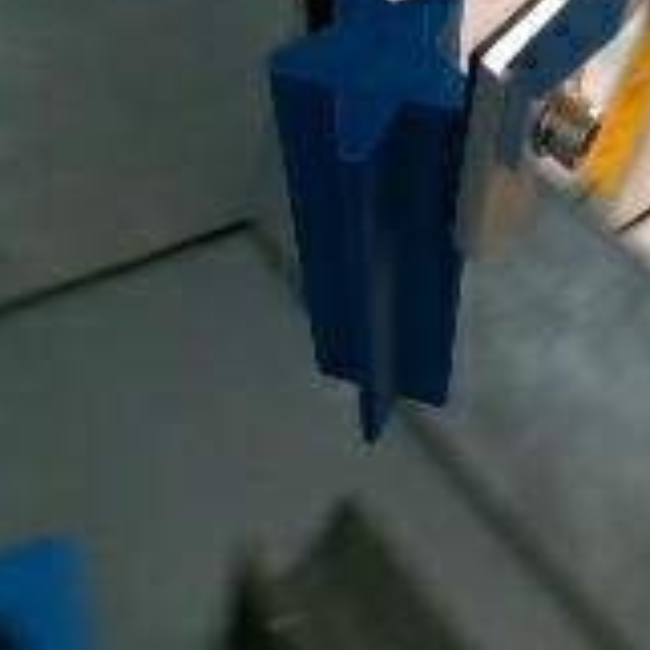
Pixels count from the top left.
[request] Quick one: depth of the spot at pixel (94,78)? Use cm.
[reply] 52.5 cm
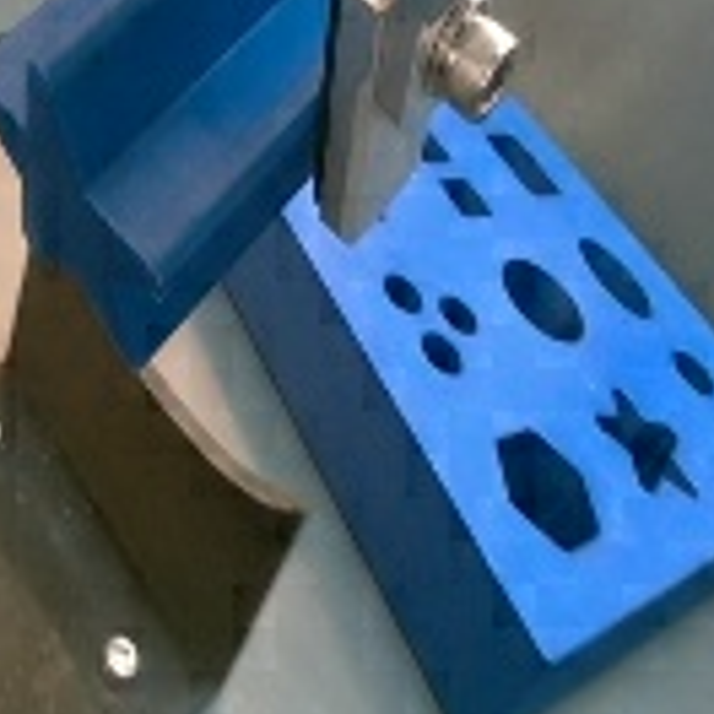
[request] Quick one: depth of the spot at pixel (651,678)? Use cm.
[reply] 38.2 cm
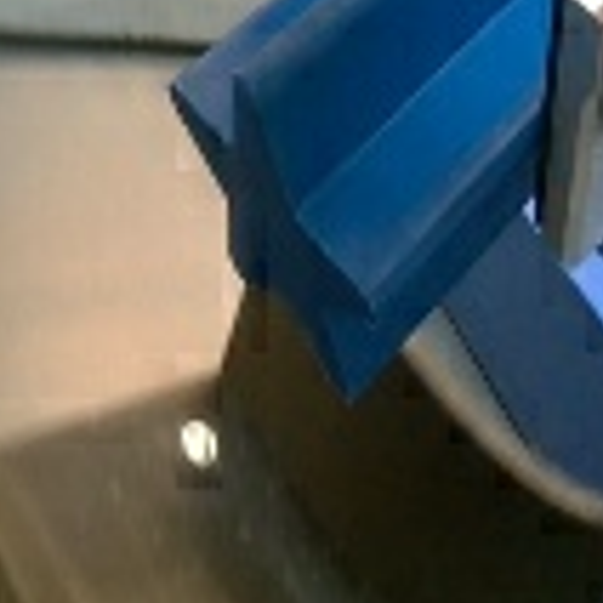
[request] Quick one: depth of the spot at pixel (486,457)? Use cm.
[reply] 20.5 cm
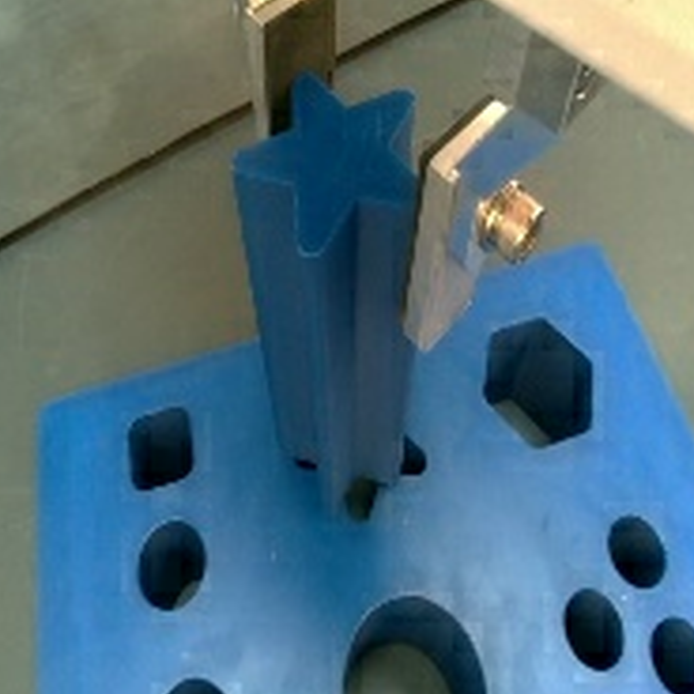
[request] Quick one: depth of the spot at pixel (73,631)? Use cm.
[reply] 18.1 cm
